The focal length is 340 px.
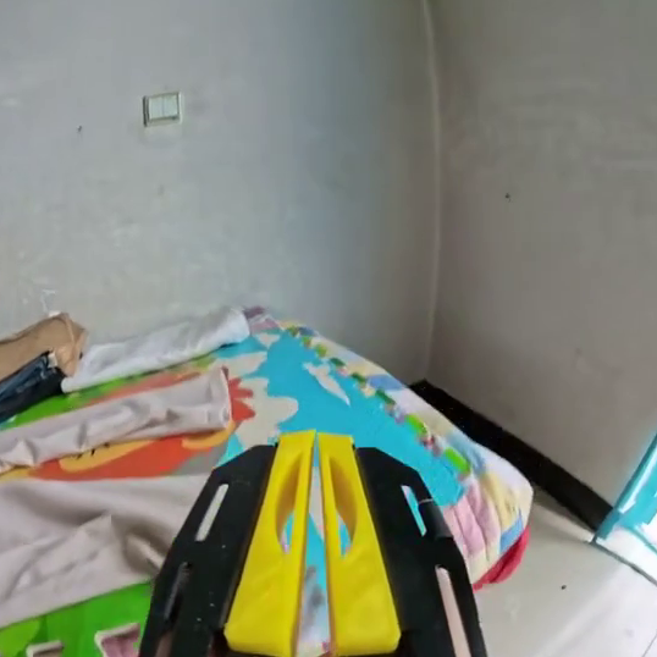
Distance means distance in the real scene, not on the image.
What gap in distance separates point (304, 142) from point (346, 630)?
1799 millimetres

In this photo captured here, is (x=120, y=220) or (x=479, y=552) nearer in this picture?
(x=479, y=552)

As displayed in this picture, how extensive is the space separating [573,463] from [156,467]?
1857 mm

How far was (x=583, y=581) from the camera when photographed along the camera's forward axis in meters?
0.952

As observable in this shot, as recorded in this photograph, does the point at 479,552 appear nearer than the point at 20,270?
Yes

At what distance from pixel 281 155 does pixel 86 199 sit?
0.853m

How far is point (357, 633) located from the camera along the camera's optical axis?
0.152 ft

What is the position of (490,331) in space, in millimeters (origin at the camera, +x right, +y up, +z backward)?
(900, 24, -1843)

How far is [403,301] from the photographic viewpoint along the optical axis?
208.3 centimetres

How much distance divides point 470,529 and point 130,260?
1.519 meters

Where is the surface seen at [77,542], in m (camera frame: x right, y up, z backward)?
(-0.371, -0.283, -0.346)

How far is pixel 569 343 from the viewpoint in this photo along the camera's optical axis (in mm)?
1408

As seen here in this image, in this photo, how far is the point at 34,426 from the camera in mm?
675

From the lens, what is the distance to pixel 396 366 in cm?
217.1

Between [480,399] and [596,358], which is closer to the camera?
[596,358]

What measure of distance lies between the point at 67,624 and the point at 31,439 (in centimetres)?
54.7

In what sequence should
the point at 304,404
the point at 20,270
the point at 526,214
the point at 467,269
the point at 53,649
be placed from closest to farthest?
the point at 53,649 < the point at 304,404 < the point at 20,270 < the point at 526,214 < the point at 467,269

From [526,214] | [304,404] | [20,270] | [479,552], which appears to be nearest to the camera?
[479,552]

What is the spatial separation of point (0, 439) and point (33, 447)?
19.8cm

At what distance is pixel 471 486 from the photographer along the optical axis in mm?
469

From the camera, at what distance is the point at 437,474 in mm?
486

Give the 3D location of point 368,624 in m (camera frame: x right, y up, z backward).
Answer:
(0.009, -0.054, -0.048)

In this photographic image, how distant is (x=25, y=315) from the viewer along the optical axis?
115.1 centimetres
